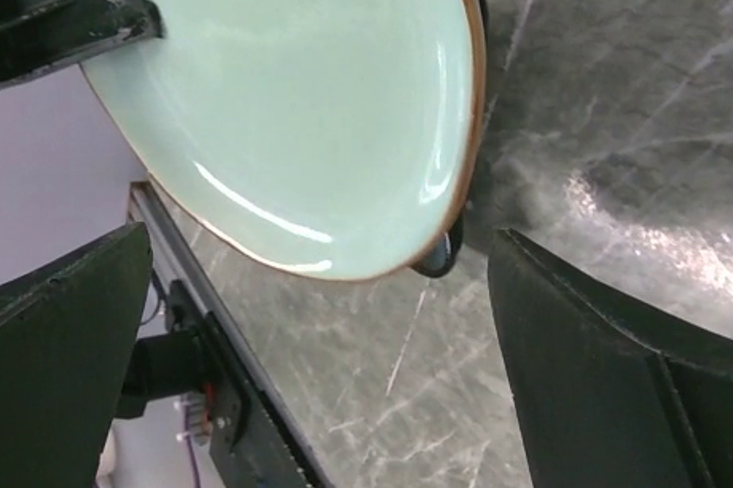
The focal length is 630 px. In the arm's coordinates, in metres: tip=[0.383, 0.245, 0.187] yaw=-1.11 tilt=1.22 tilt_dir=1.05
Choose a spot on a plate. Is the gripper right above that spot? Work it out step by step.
Plate: pixel (301, 109)
Spot straight below the gripper: (694, 215)
Gap right in the picture ~ -0.056 m
Gap up in the picture ~ 0.038 m
Picture right, in the arm's axes = (cos(yaw), sin(yaw)) = (cos(-1.11), sin(-1.11)) = (0.445, -0.896)
Picture up, in the arm's axes = (-sin(yaw), cos(yaw)) = (0.896, 0.445)
Move = gap right * picture right + gap up * picture up = -0.056 * (0.445, -0.896) + 0.038 * (0.896, 0.445) = (0.009, 0.067) m
Target = tip + move = (0.383, 0.245) + (0.009, 0.067) = (0.392, 0.312) m
Distance to move = sqrt(0.009**2 + 0.067**2) = 0.068 m
Lined up (within 0.02 m)? 0.068 >= 0.02, so no
